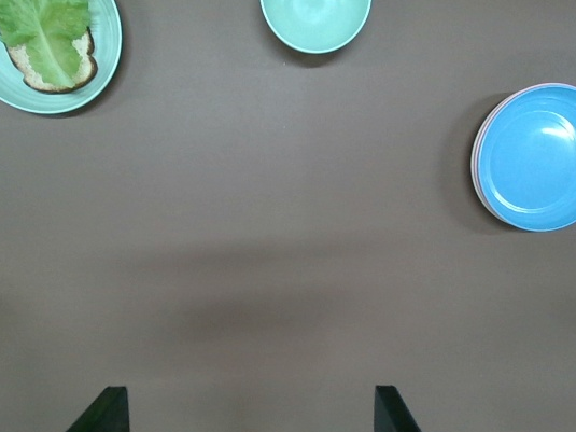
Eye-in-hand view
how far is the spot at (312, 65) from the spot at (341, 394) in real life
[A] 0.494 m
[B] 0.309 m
[A] 0.494 m
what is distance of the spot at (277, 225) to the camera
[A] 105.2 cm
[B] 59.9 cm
[B] 59.9 cm
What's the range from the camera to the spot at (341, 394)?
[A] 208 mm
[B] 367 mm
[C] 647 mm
[C] 647 mm
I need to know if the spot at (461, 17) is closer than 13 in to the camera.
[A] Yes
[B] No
[B] No
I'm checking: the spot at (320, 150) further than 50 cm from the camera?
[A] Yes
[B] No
[A] Yes
